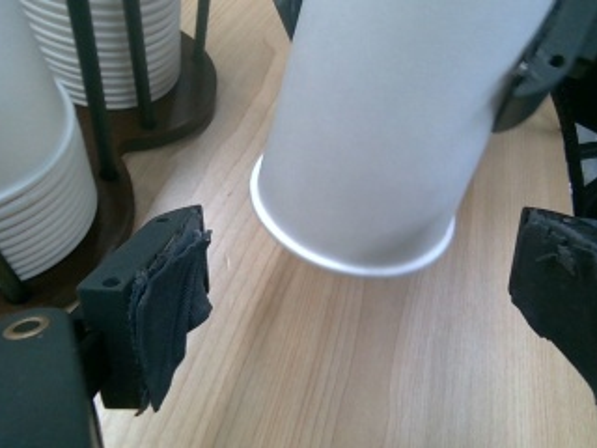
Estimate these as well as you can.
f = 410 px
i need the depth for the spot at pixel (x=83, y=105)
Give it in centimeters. roughly 21.2 cm
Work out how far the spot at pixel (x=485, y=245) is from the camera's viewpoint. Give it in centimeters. roughly 24.3 cm
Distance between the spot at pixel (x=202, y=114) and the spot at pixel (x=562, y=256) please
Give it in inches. roughly 7.8 in
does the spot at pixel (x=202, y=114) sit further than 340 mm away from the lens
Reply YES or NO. NO
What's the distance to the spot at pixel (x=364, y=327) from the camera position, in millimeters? roughly 195 mm
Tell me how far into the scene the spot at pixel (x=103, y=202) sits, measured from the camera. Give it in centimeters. roughly 18.7 cm
